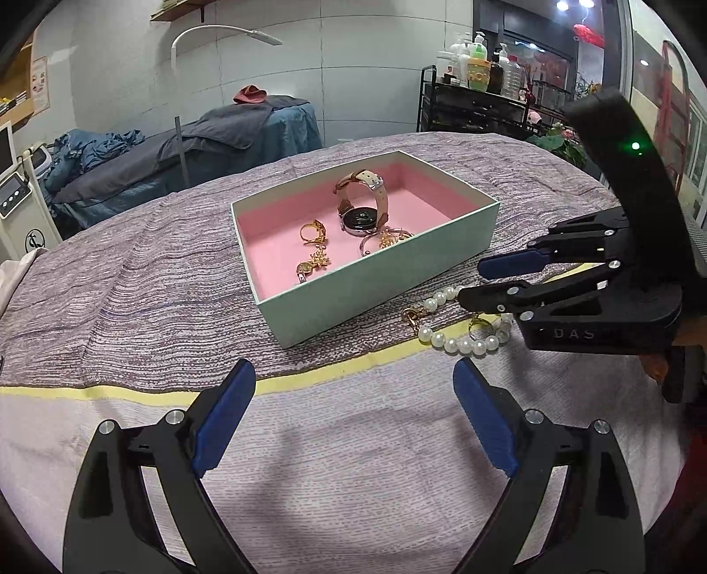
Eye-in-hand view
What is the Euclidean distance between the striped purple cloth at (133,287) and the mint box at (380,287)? approx. 25.4 centimetres
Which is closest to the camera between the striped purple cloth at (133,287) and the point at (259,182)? the striped purple cloth at (133,287)
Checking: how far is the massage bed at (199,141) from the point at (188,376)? approx. 78.6 centimetres
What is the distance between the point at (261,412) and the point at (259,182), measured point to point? approx. 33.8 centimetres
